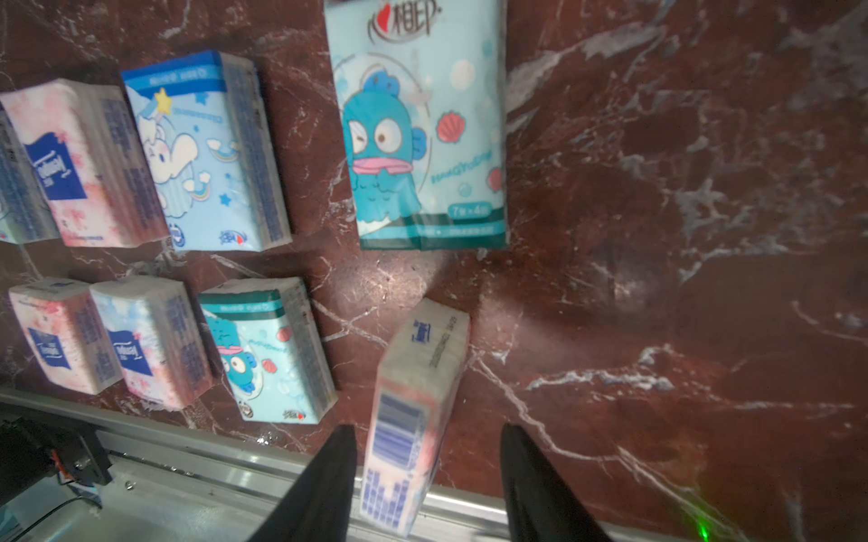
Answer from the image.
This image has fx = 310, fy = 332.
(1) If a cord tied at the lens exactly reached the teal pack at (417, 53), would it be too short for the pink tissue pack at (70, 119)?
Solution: Yes.
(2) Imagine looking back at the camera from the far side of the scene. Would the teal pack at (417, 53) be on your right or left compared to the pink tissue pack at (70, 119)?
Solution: Left.
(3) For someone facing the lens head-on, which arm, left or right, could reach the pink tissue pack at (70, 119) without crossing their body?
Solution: Right.
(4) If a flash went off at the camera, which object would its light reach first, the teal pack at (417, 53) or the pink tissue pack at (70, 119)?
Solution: The teal pack.
